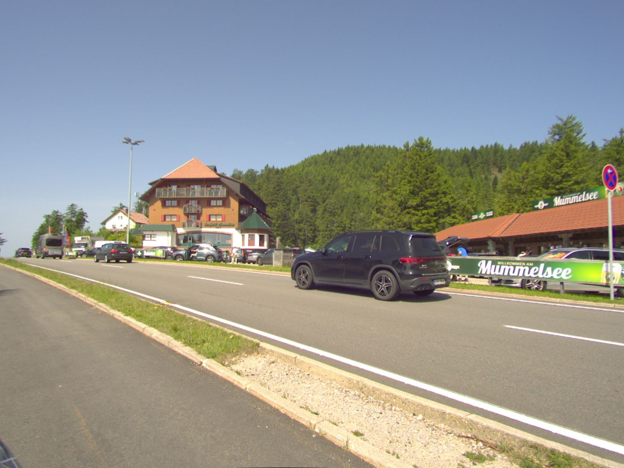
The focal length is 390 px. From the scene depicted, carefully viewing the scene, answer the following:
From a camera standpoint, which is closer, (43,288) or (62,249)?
(43,288)

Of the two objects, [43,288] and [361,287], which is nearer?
[361,287]

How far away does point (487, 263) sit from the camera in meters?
11.7

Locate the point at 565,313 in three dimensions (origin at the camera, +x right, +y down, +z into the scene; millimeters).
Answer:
(4794, 1472, 7758)

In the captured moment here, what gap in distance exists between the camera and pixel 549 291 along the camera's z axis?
10810 mm

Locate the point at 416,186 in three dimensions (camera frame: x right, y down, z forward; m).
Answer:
(16.80, -7.54, 64.29)

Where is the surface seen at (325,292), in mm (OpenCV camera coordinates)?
(346, 1553, 10730)

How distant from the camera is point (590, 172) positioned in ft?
201

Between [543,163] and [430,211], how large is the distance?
63.4ft

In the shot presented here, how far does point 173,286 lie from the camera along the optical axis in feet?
39.1

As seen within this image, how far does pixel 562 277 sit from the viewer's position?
10.4 m

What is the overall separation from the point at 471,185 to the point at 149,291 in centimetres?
8115

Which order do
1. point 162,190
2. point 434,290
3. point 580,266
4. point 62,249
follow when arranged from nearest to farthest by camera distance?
point 434,290
point 580,266
point 62,249
point 162,190

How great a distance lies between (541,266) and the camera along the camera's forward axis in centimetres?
1074

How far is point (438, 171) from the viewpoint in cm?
6993

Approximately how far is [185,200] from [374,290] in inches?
2790

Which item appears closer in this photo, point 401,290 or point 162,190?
point 401,290

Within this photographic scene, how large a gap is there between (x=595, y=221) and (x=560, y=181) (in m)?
39.0

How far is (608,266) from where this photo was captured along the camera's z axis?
31.9 ft

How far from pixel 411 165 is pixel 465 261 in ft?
199

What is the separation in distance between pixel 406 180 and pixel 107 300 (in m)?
65.3

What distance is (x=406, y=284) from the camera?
8.80 m

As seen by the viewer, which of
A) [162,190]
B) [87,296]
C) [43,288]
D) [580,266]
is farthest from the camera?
[162,190]
